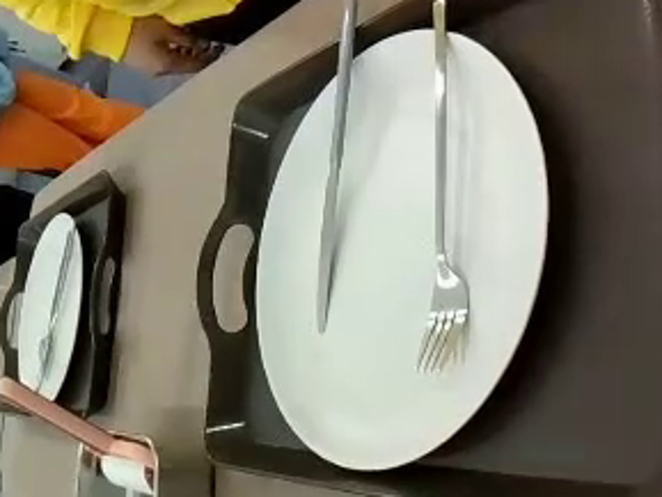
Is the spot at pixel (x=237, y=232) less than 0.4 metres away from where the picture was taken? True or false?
false
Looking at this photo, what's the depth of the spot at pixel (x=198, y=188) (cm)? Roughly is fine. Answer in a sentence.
Looking through the camera, the spot at pixel (x=198, y=188) is about 77 centimetres away.
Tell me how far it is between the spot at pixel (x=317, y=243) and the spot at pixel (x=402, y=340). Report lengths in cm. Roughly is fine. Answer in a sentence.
In the real scene, the spot at pixel (x=317, y=243) and the spot at pixel (x=402, y=340) are separated by 11 centimetres, point to point.
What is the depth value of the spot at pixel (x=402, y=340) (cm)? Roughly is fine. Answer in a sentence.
The range from the camera to the spot at pixel (x=402, y=340) is 47 centimetres.
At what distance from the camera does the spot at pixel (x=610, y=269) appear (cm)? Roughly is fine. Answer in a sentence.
The spot at pixel (x=610, y=269) lies at roughly 38 centimetres from the camera.
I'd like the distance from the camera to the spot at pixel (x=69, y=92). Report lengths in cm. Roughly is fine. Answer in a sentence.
The distance from the camera to the spot at pixel (x=69, y=92) is 218 centimetres.
